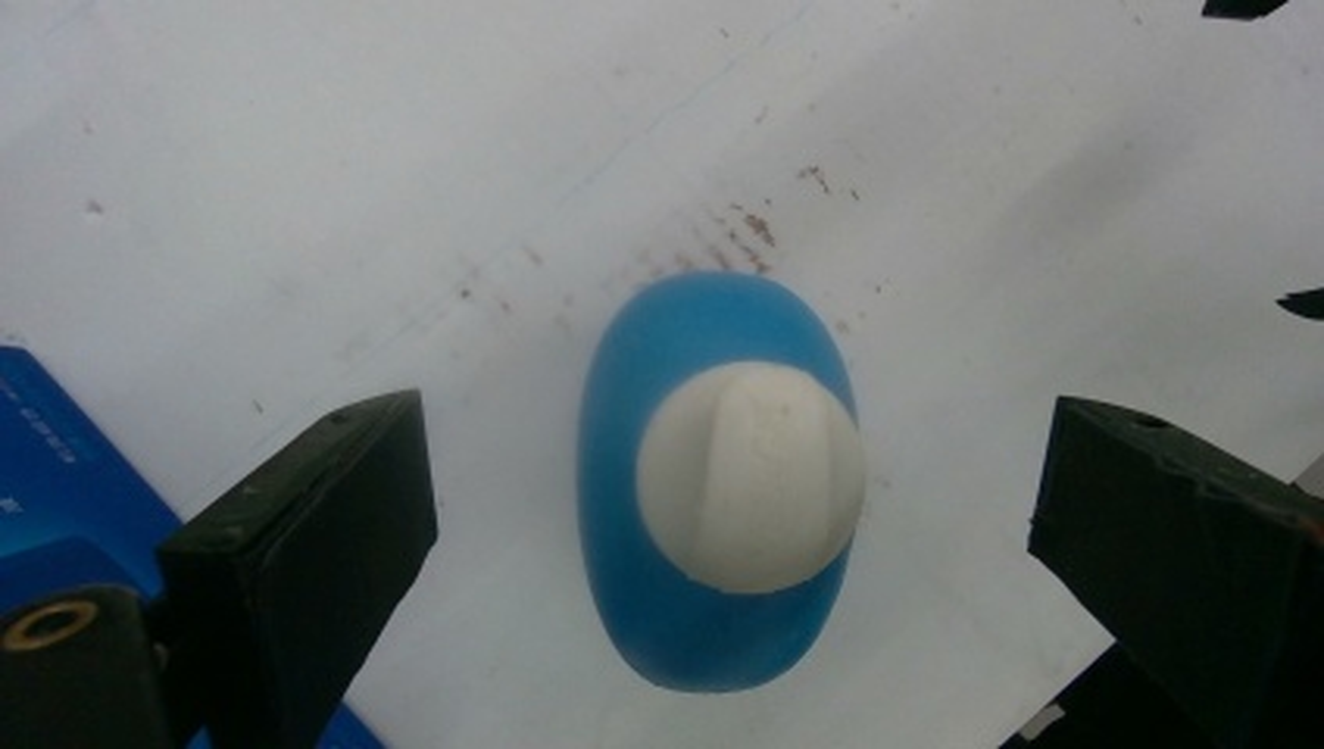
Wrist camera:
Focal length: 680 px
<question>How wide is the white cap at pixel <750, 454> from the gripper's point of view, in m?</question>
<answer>0.031 m</answer>
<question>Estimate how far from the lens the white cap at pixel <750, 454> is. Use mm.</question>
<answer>84 mm</answer>
